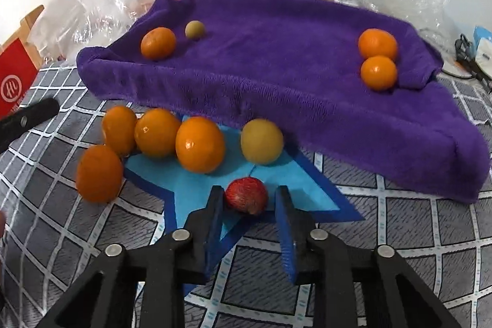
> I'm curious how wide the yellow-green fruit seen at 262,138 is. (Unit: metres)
around 0.025 m
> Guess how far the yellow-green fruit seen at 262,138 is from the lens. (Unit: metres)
around 0.127 m
